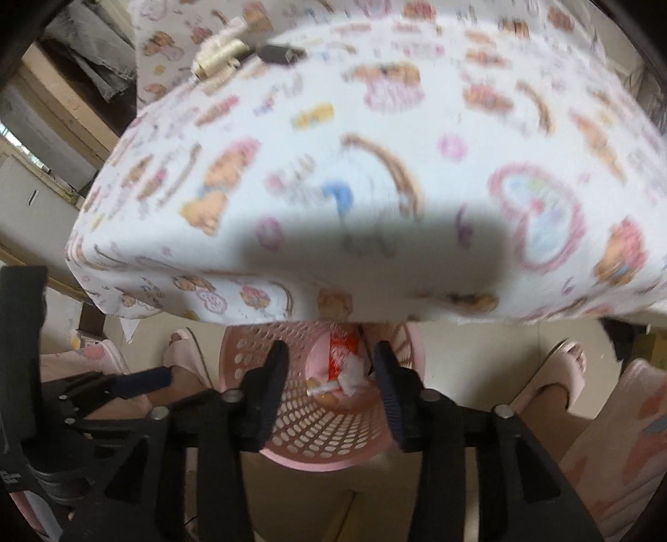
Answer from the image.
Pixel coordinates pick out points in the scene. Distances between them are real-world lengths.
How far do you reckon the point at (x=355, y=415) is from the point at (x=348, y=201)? About 41.7 cm.
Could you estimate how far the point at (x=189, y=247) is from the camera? About 8.8 cm.
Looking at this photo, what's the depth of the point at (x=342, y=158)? About 7.4 cm.
